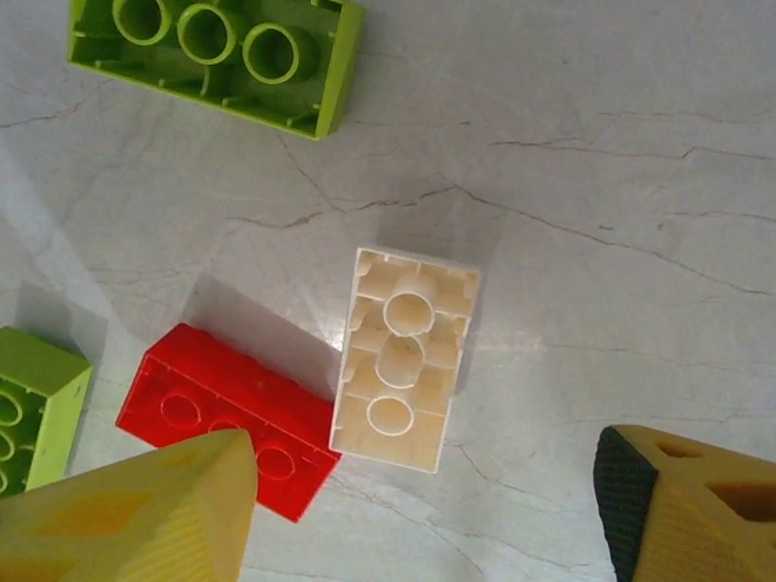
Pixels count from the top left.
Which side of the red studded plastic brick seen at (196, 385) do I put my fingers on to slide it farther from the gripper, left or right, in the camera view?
right
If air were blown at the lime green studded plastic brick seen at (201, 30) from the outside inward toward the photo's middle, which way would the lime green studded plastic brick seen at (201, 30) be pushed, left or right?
right
